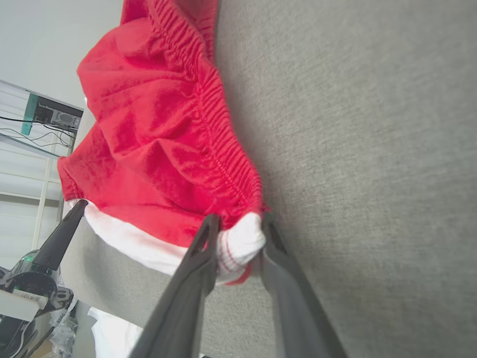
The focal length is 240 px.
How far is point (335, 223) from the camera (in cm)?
8.0
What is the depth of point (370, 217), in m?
0.072
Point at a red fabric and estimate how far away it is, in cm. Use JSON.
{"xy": [158, 165], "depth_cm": 12.2}
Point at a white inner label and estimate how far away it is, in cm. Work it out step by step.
Location: (39, 299)
Edge pixels: (12, 292), (46, 304)
Size in the image = sqrt((46 - 12)^2 + (304 - 292)^2) = 36 px
Physical size: about 3.1 cm
Distance = focal length * physical size / size in the image = 240 * 3.1 / 36 = 20.7 cm
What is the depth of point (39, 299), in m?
0.220
